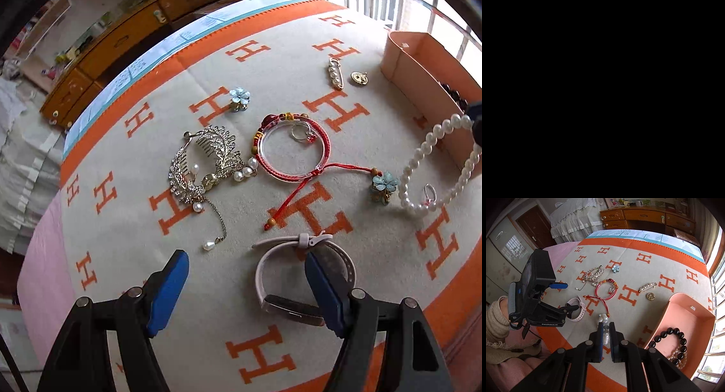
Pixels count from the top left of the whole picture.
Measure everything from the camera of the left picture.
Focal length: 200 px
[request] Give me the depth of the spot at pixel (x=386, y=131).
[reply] 139 mm
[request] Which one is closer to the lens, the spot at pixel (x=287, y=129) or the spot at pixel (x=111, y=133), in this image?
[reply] The spot at pixel (x=287, y=129)
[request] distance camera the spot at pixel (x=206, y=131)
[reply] 191 mm
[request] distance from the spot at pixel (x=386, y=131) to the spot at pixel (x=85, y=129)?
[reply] 490 mm
